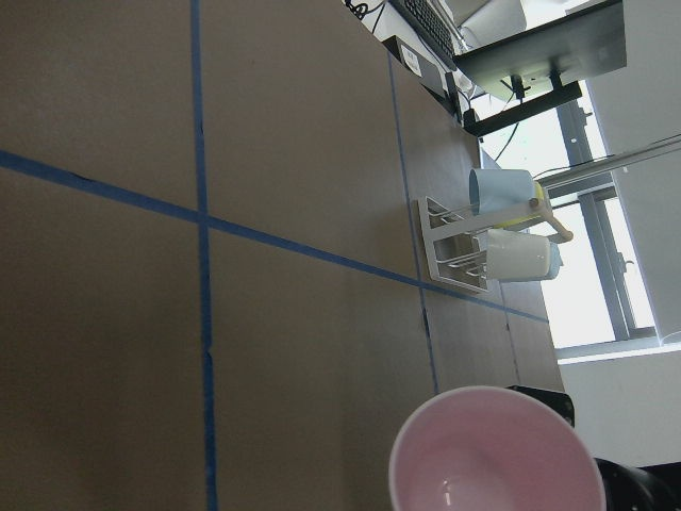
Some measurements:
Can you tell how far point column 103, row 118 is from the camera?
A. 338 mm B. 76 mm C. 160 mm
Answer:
A.
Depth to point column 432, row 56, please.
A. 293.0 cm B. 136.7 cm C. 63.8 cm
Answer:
B.
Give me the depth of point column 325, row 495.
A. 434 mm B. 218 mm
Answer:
A.
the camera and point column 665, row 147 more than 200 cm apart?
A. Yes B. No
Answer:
B.
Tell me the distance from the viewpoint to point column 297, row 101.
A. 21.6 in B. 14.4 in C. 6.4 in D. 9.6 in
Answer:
A.
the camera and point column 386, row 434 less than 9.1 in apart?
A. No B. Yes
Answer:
A.
